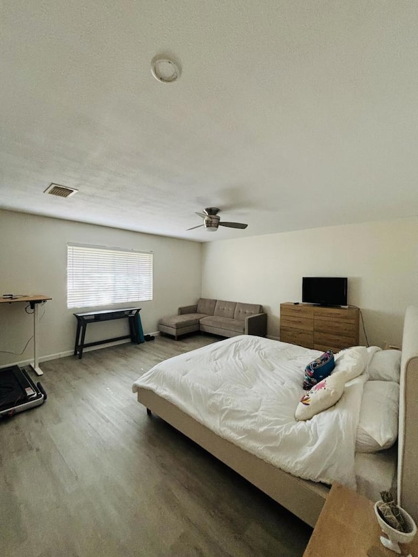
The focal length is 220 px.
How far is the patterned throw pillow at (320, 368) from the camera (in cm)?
195.2
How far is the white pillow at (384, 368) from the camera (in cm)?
200.6
